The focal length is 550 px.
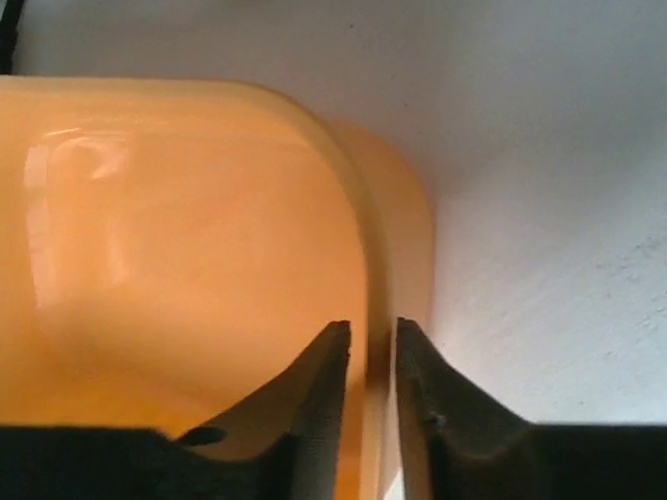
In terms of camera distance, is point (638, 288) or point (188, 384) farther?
point (188, 384)

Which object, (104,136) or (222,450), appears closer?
(222,450)

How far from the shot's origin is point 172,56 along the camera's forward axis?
24.4 cm

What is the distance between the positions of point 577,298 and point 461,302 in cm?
3.9

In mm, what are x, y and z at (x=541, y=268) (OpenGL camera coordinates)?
(66, -6, -171)

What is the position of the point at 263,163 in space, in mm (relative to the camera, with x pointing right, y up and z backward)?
(-26, 33, -214)

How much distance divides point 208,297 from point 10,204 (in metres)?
0.105

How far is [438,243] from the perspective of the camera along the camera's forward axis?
189 mm

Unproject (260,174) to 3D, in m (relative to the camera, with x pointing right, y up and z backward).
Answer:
(-0.028, 0.029, -0.216)

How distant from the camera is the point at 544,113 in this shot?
163mm

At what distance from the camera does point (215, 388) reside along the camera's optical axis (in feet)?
0.838

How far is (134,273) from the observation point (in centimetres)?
26.4

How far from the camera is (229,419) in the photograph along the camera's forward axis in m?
0.084

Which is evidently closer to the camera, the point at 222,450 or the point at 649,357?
the point at 222,450

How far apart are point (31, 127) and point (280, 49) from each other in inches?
4.84

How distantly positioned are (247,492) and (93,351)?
26.7 centimetres

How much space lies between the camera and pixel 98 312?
0.280m

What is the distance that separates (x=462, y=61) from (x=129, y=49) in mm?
159

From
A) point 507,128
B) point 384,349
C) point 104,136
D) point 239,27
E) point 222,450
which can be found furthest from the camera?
point 104,136

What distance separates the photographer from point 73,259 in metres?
0.277

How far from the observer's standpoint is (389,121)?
0.192 metres

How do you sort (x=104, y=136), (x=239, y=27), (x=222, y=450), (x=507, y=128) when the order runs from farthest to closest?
(x=104, y=136), (x=239, y=27), (x=507, y=128), (x=222, y=450)

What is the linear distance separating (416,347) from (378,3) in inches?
4.91
